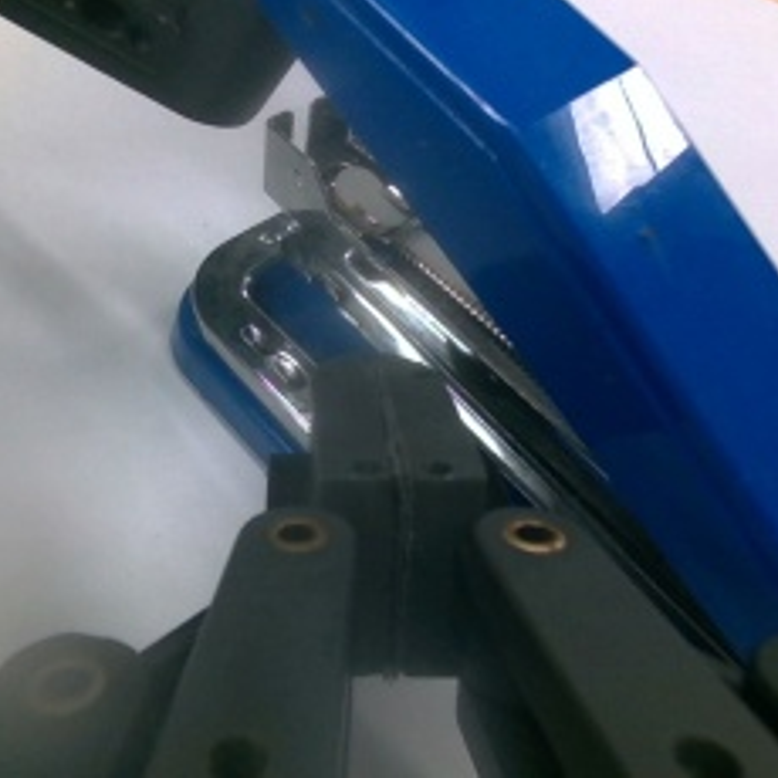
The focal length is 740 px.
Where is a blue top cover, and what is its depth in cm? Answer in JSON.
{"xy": [505, 113], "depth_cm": 7.2}
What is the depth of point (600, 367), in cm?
7.3
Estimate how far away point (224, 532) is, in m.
0.116
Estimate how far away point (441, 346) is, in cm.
9.9
